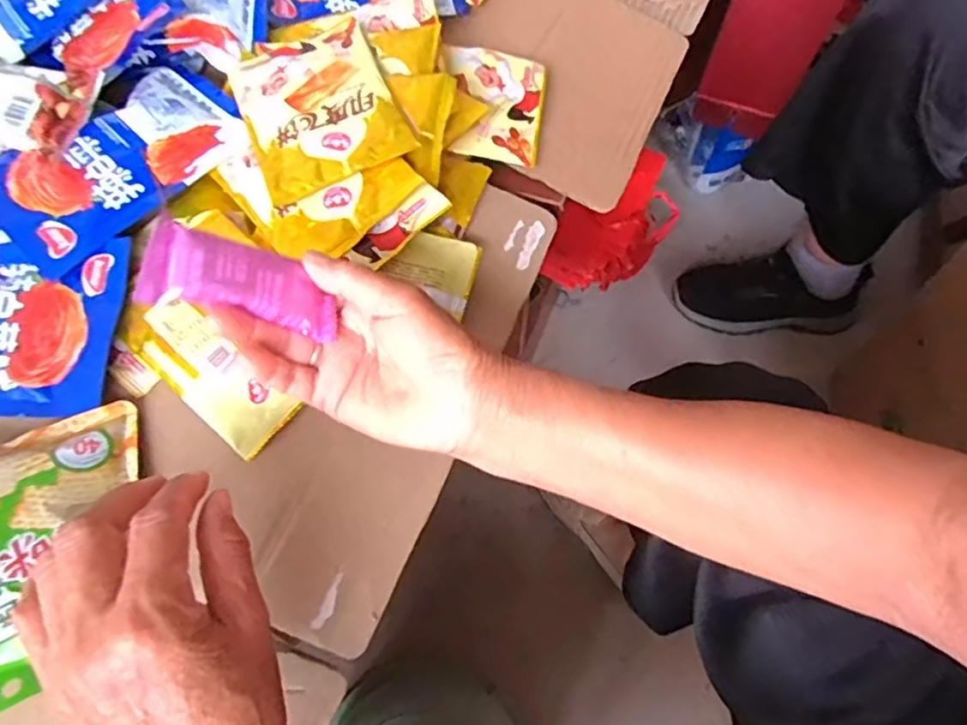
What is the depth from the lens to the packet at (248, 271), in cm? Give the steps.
Edge pixels: (140, 260), (339, 320)
Actual size across the view ≈ 10.1 cm
Apparent size = √((339 - 140)² + (320 - 260)²) = 208 px
Focal length ≈ 620 px
Depth = focal length · actual size / apparent size = 620 · 10.1 / 208 = 30.1 cm
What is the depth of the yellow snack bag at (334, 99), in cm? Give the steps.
Edge pixels: (265, 43), (328, 186)
Actual size across the view ≈ 11.0 cm
Apparent size = √((328 - 265)² + (186 - 43)²) = 156 px
Depth = focal length · actual size / apparent size = 620 · 11.0 / 156 = 43.7 cm
